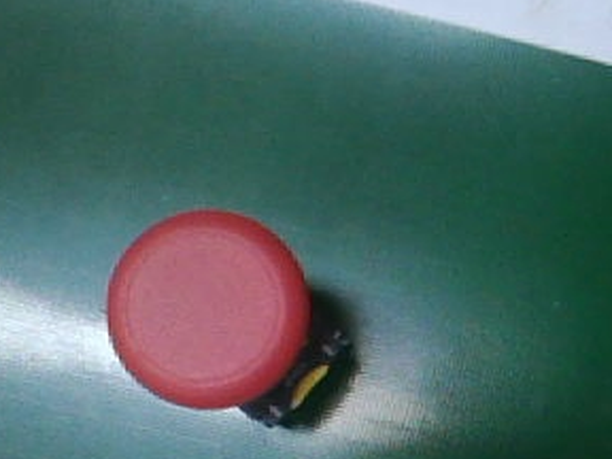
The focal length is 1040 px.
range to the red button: 19 centimetres
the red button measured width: 4 centimetres
